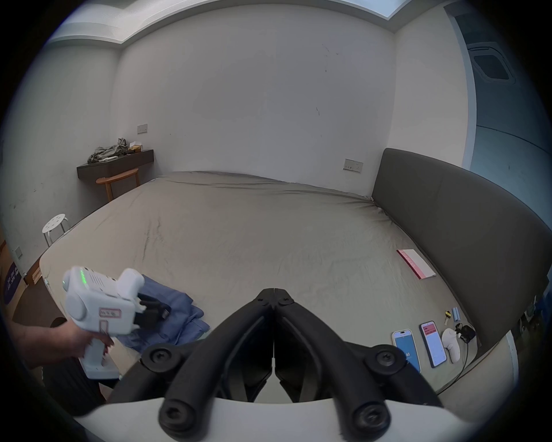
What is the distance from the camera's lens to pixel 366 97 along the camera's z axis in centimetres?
98.8

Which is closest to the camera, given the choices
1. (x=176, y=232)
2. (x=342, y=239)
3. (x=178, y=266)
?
(x=178, y=266)

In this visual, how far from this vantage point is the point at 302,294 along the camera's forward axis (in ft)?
1.43

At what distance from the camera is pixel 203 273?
451 mm

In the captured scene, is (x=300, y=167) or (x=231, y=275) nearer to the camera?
(x=231, y=275)

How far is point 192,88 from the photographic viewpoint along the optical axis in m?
1.04

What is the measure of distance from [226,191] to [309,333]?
1.08 m

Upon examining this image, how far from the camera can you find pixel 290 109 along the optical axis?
112.8 centimetres

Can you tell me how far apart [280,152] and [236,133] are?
1.385 feet

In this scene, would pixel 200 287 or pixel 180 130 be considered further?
pixel 180 130

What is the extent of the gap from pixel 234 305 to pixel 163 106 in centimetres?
186.3

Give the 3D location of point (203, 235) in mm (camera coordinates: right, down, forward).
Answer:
(-290, 59, 611)

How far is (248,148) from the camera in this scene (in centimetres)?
130.6

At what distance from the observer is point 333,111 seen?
1.10 metres

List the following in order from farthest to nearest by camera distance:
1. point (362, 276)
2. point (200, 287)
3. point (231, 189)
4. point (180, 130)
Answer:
point (180, 130) → point (231, 189) → point (362, 276) → point (200, 287)

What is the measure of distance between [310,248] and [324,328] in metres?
0.58

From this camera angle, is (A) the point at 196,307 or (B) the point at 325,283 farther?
(B) the point at 325,283

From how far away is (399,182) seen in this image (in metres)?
0.93

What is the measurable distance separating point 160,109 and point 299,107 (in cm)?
137.9

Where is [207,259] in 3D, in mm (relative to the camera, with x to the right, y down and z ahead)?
(-228, 127, 506)

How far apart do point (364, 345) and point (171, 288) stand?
52.0cm

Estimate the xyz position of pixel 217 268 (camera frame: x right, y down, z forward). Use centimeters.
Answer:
(-18.3, 15.0, 47.7)

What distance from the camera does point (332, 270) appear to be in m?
0.53
